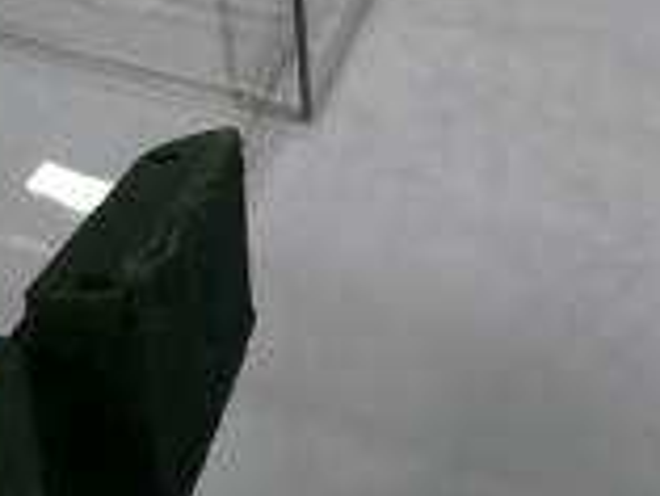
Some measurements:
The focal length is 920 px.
Prompt: the spot at column 229, row 44 vs the spot at column 149, row 338, which is further away
Return JSON.
Response: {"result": "spot at column 229, row 44"}

Prompt: Compute the depth of the spot at column 636, row 166 in camera coordinates. Report lengths in metres. Return JSON.
Response: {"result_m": 0.171}

Prompt: Estimate how far from the lens the spot at column 527, row 174 is. Report lengths in metres. Return JSON.
Response: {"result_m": 0.170}

Prompt: Check whether the distance from the camera to the spot at column 216, row 48 is below 0.4 m. Return JSON.
Response: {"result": true}

Prompt: what depth is the spot at column 397, row 23 at
Report lengths in metres. Return JSON.
Response: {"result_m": 0.192}

